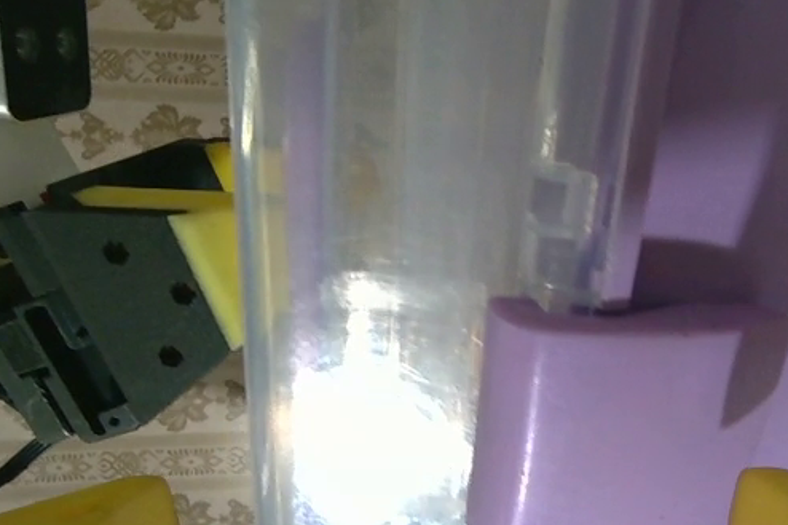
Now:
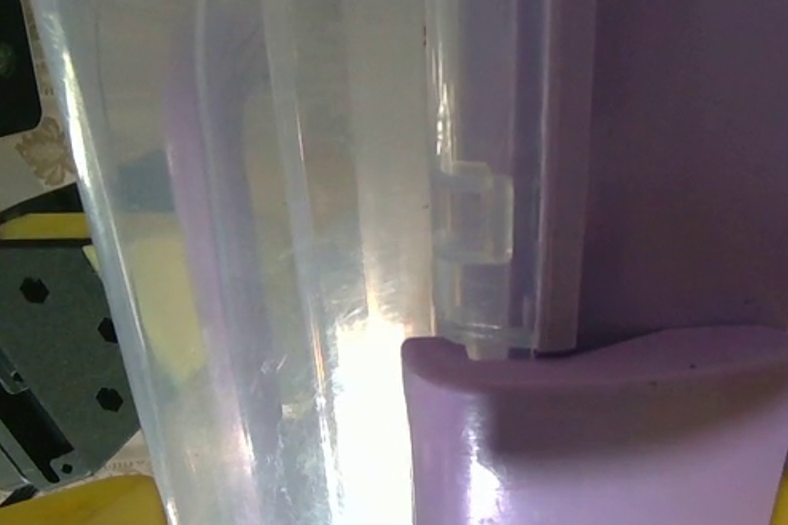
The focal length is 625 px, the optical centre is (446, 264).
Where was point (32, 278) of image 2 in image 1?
[114, 242]
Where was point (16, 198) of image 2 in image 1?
[62, 172]
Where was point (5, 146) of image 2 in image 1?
[49, 123]
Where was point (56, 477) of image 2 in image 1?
[102, 430]
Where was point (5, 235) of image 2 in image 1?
[87, 202]
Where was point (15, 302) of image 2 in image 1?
[96, 263]
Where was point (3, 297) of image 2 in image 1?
[85, 257]
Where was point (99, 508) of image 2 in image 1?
on the gripper
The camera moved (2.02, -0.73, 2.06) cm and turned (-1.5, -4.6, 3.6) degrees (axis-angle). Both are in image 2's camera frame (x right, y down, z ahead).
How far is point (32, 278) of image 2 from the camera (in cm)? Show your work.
Match in image 1: (114, 242)
Lens distortion: small
Corrected for the turn = (114, 242) rotated by (1.5, 4.6, -3.6) degrees = (174, 245)
Shift in x = 174 - 32 = 142 px
Pixels from centre = 174 - 446 = -272 px
Depth = (focal length · move right - pixels from centre · move ahead) / shift = (625 · 2.02 - (-272) · 2.06) / 142 = (1262.5 - (-560.32)) / 142 = 1822.82 / 142 = 12.8 cm
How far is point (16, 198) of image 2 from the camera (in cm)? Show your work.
Match in image 1: (62, 172)
Lens distortion: small
Corrected for the turn = (62, 172) rotated by (1.5, 4.6, -3.6) degrees = (122, 182)
Shift in x = 122 - 16 = 106 px
Pixels from centre = 122 - 446 = -324 px
Depth = (focal length · move right - pixels from centre · move ahead) / shift = (625 · 2.02 - (-324) · 2.06) / 106 = (1262.5 - (-667.44)) / 106 = 1929.94 / 106 = 18.2 cm
